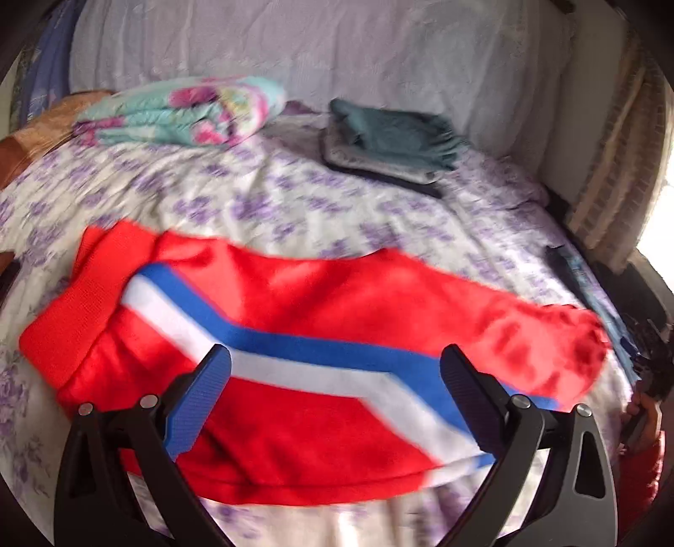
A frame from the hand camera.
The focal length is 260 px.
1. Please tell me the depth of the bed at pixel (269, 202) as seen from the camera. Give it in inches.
roughly 11.2 inches
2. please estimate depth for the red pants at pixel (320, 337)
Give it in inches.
roughly 6.2 inches
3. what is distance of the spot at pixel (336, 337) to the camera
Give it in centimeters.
roughly 16.0 centimeters
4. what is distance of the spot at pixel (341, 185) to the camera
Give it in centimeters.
roughly 38.8 centimeters
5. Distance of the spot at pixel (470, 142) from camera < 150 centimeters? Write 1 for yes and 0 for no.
1
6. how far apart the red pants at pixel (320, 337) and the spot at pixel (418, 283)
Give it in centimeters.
roughly 10.4 centimeters
